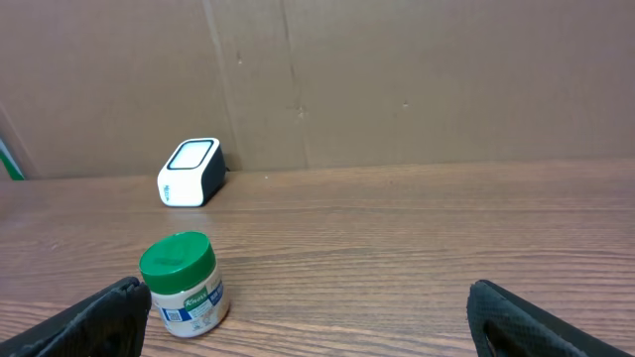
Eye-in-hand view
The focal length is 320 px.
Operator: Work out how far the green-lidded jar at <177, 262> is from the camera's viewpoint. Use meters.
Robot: ~0.292 m
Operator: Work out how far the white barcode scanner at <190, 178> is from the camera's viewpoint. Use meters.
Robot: ~0.556 m
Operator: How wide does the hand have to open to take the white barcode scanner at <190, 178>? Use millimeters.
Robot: ~115 mm
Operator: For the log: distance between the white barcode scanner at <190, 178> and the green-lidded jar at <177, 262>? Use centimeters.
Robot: ~28.8 cm
